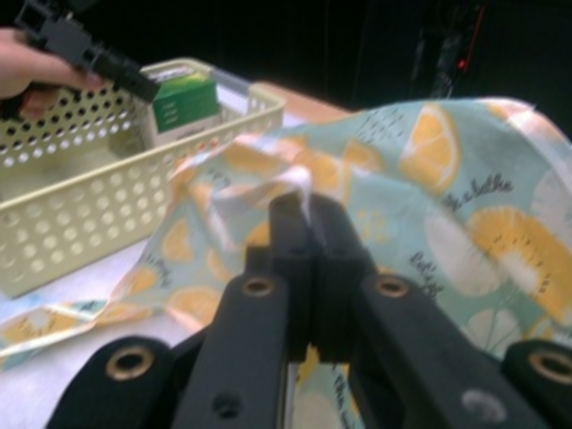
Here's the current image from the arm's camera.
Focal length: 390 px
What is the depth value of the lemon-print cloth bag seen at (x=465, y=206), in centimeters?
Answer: 14.2 cm
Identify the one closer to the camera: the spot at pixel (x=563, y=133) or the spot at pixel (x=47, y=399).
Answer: The spot at pixel (x=47, y=399)
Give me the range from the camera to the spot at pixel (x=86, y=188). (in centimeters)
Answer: 27.8 cm
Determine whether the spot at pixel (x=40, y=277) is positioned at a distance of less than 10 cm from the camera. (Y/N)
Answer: N
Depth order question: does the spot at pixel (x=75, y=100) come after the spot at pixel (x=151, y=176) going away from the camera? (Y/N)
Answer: Y
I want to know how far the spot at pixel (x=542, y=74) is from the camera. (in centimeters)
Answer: 148.4 cm
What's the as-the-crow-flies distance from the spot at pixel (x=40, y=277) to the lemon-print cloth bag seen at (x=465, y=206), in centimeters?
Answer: 29.8 cm
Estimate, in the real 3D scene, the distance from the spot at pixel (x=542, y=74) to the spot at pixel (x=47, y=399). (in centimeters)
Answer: 179.1 cm
